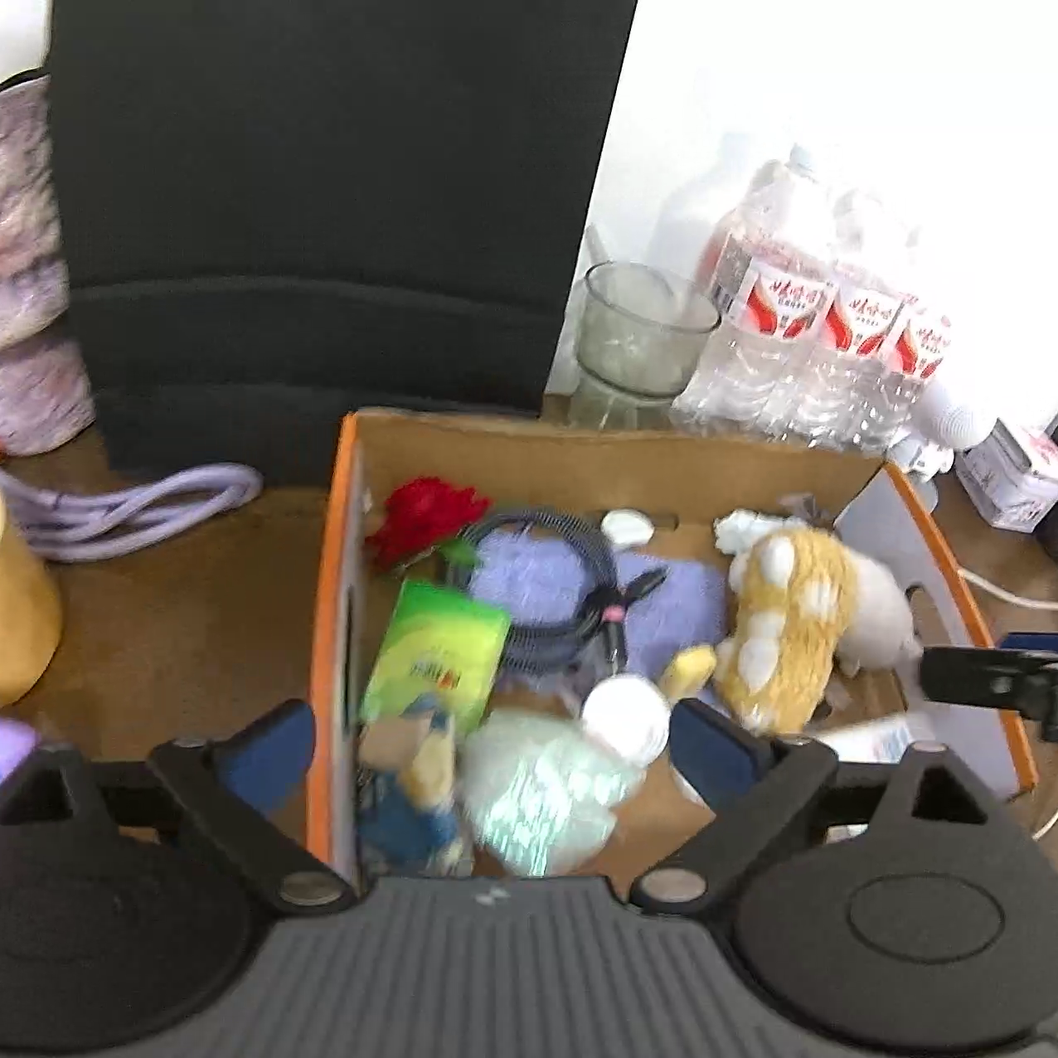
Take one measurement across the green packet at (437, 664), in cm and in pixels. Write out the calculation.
True size ≈ 5.1 cm
Edges: (381, 647), (493, 681)
Size in pixels = √((493 - 381)² + (681 - 647)²) = 117 px
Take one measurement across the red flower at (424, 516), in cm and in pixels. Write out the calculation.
True size ≈ 3.3 cm
Edges: (407, 482), (438, 543)
Size in pixels = √((438 - 407)² + (543 - 482)²) = 68 px
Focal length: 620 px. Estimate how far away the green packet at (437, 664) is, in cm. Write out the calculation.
Depth = focal length × true size / size in pixels = 620 × 5.1 / 117 = 27.0 cm
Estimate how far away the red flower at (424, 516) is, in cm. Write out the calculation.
Depth = focal length × true size / size in pixels = 620 × 3.3 / 68 = 30.1 cm
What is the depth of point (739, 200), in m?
0.322
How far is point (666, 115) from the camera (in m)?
0.286
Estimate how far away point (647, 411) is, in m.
0.377
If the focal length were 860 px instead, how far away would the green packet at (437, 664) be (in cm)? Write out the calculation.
Depth = focal length × true size / size in pixels = 860 × 5.1 / 117 = 37.5 cm
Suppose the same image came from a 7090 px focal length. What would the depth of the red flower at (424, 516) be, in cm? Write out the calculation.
Depth = focal length × true size / size in pixels = 7090 × 3.3 / 68 = 344.1 cm
